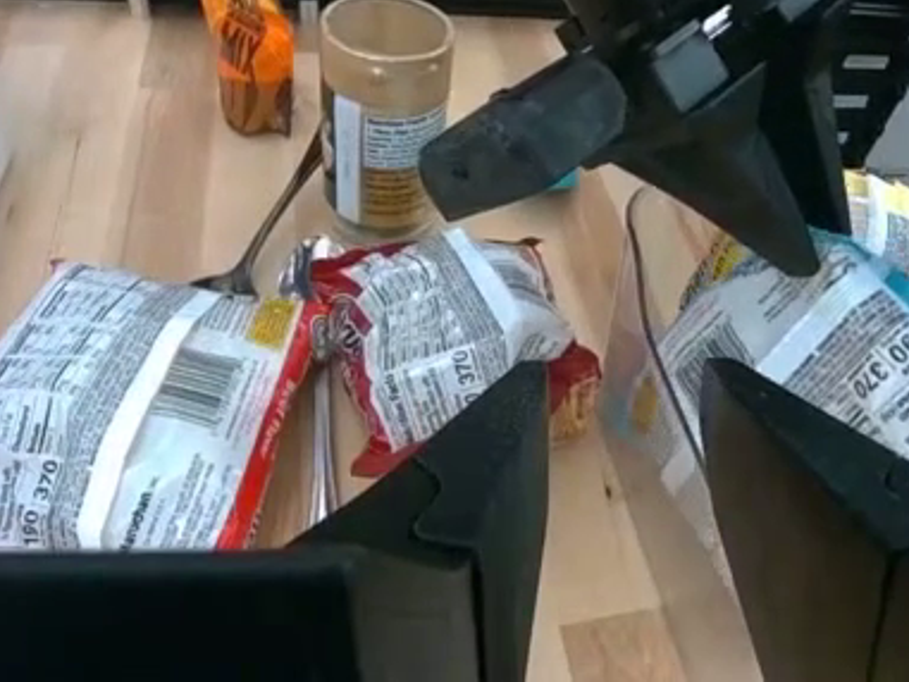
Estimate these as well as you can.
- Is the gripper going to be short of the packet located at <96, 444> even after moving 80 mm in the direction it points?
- yes
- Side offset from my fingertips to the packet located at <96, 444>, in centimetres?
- left by 16.2 cm
